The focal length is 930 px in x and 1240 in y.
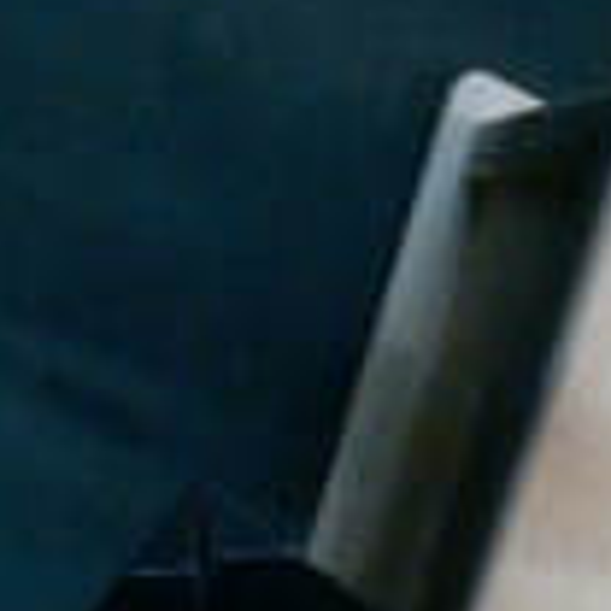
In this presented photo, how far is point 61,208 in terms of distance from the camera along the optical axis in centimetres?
21.3

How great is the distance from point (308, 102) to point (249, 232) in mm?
26

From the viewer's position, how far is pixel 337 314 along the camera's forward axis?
8.75 inches

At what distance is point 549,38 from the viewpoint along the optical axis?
222mm

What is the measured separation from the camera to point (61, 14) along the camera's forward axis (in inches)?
8.27

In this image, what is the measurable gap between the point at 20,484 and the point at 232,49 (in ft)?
0.304

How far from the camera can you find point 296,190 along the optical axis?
0.718ft

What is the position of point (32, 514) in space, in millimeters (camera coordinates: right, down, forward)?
(-67, 38, 218)

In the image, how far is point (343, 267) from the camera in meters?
0.222

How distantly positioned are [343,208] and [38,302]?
2.91 inches

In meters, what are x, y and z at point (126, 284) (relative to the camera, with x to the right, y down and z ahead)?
(-0.043, -0.004, 0.216)

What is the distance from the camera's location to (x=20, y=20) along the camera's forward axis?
0.209 meters

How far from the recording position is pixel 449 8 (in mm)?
219

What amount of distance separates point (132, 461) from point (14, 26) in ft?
0.267

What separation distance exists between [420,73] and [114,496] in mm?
104

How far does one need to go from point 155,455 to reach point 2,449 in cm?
3.7

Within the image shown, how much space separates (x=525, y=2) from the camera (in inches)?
8.71

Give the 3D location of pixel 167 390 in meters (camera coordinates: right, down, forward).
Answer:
(-0.033, 0.015, 0.219)
